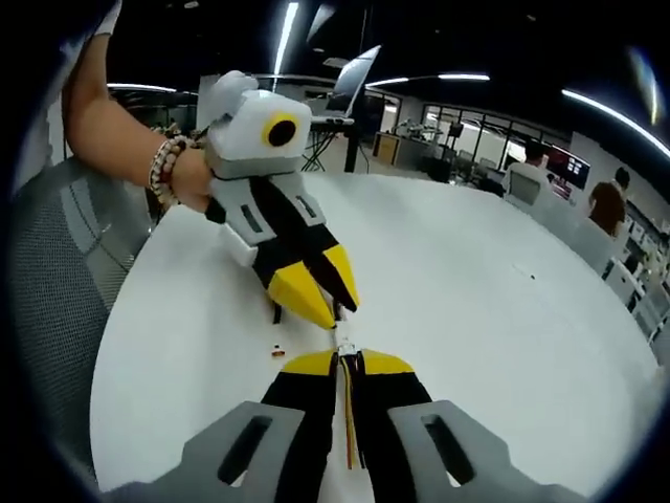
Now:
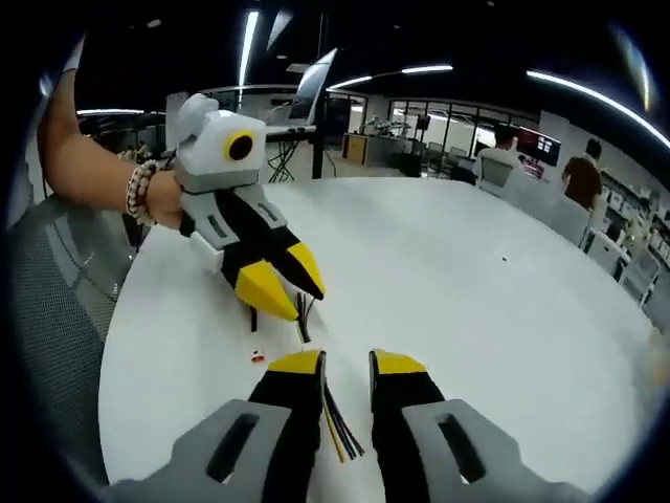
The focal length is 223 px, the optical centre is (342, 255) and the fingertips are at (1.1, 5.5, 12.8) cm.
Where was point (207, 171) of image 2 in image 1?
[241, 156]
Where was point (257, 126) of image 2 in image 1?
[301, 110]
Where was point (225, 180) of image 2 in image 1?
[262, 167]
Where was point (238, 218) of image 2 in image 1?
[273, 210]
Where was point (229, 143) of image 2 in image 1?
[269, 126]
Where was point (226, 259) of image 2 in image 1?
[259, 256]
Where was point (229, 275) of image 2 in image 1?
[262, 272]
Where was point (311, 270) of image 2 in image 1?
[346, 279]
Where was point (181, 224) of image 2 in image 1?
[208, 208]
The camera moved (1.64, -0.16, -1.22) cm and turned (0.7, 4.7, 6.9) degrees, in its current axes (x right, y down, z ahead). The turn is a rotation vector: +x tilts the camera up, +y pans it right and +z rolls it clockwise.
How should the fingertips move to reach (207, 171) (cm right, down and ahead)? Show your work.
In image 1: (241, 156)
Lens distortion: too large to triangulate
Depth by eye ≈ 14.4 cm
Right of the camera ≈ -10.7 cm
Down from the camera ≈ -6.7 cm
From the fingertips = (right, down, depth) - fingertips = (-10.7, -6.7, 14.4) - (1.1, 5.5, 12.8) = (-11.8, -12.2, 1.6) cm
Is that point where the fingertips would close? no
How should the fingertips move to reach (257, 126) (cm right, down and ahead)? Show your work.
In image 1: (301, 110)
Lens distortion: too large to triangulate
Depth by eye ≈ 15.4 cm
Right of the camera ≈ -7.1 cm
Down from the camera ≈ -10.9 cm
From the fingertips = (right, down, depth) - fingertips = (-7.1, -10.9, 15.4) - (1.1, 5.5, 12.8) = (-8.2, -16.4, 2.6) cm
Is that point where the fingertips would close? no
